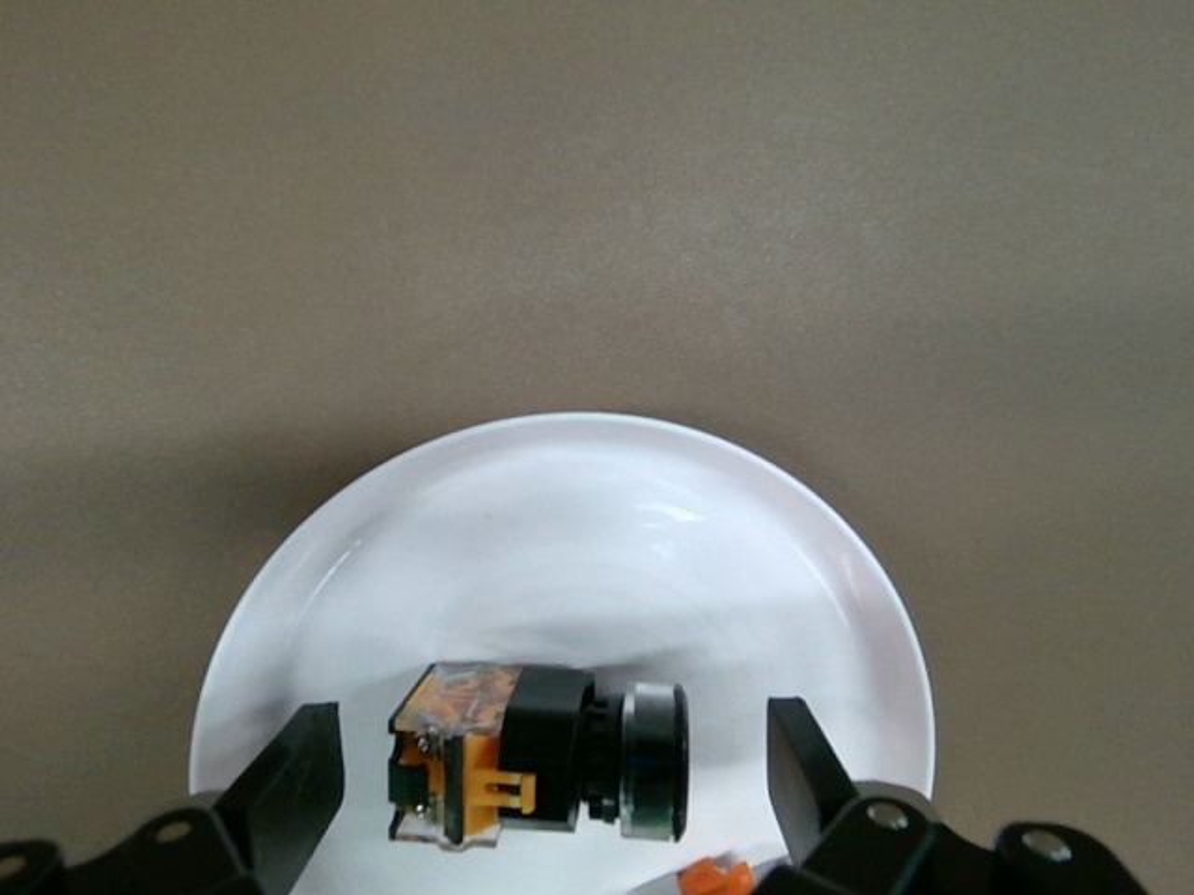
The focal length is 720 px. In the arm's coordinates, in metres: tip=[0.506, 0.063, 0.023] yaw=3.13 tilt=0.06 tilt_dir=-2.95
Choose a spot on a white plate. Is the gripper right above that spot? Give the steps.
White plate: pixel (631, 549)
Where the gripper would land: (553, 713)
Error right in the image ≈ 0.022 m
Error up in the image ≈ 0.031 m
Image right, in the arm's axes = (cos(yaw), sin(yaw)) = (cos(3.13), sin(3.13)) = (-1.000, 0.012)
Image up, in the arm's axes = (-sin(yaw), cos(yaw)) = (-0.012, -1.000)
Move = error right × image right + error up × image up = 0.022 × (-1.000, 0.012) + 0.031 × (-0.012, -1.000) = (-0.022, -0.031) m
New position = tip + move = (0.506, 0.063) + (-0.022, -0.031) = (0.484, 0.032) m
Distance to move = √((-0.022)² + (-0.031)²) = 0.038 m
Lined up (within 0.02 m)? 0.038 ≥ 0.02, so no
